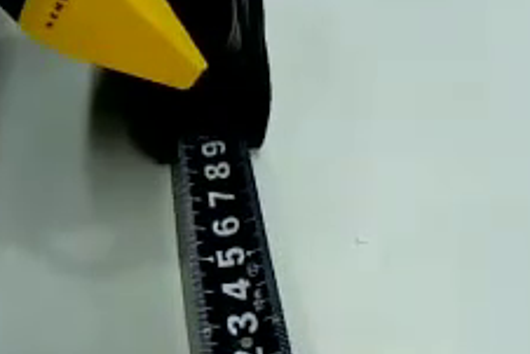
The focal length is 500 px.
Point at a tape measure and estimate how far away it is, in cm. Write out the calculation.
Position in the image: (235, 315)
Opposite edges: (186, 298), (273, 279)
Size in the image = √((273 − 186)² + (298 − 279)²) = 89 px
Actual size ≈ 2.4 cm
Depth = focal length × actual size ÷ size in the image = 500 × 2.4 ÷ 89 = 13.5 cm
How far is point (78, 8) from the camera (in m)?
0.116
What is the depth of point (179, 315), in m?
0.143
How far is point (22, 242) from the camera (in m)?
0.159
